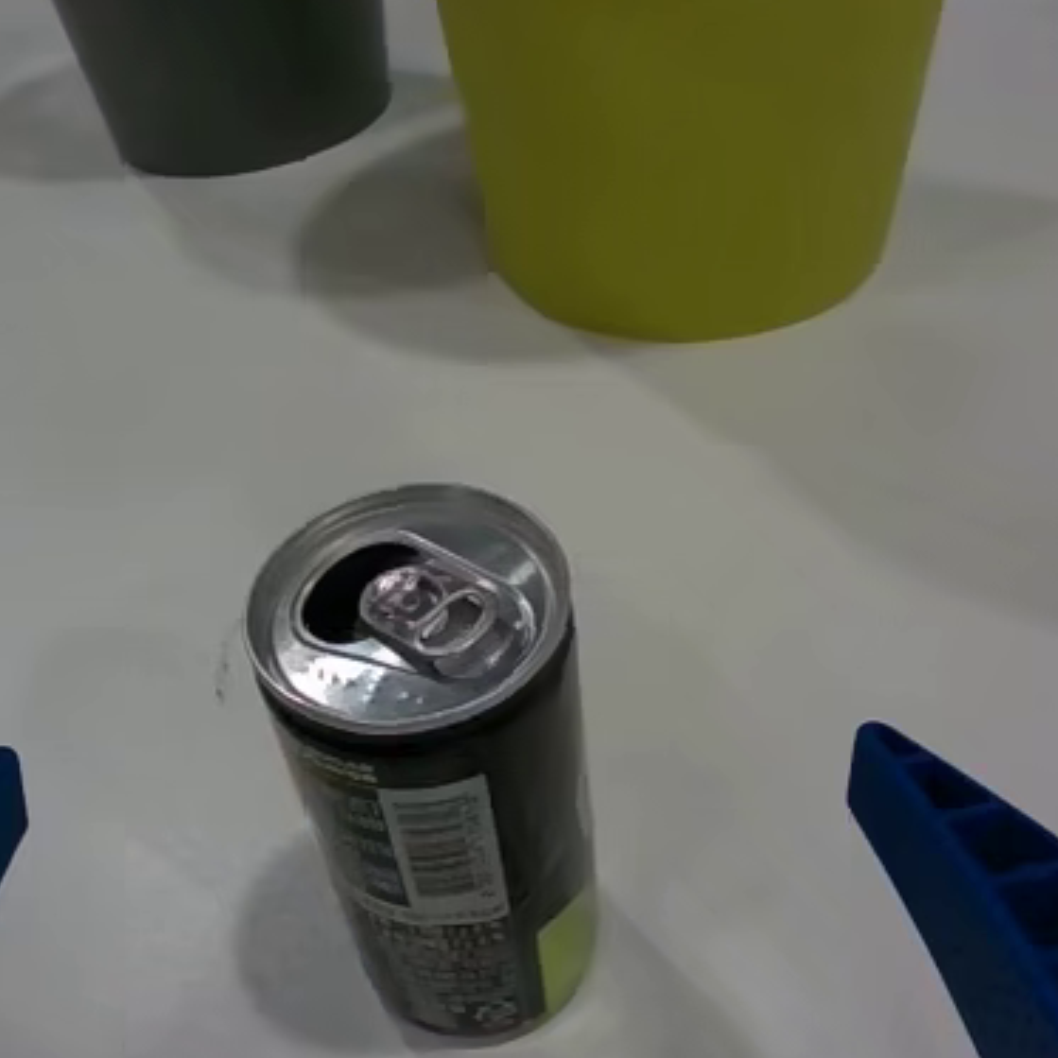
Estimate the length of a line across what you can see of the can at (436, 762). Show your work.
True span ≈ 4.9 cm
Endpoints: (292, 774), (583, 750)
Span in pixels = √((583 − 292)² + (774 − 750)²) = 292 px
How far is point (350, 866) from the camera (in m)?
0.189
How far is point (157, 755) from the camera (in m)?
0.284
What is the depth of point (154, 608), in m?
0.327
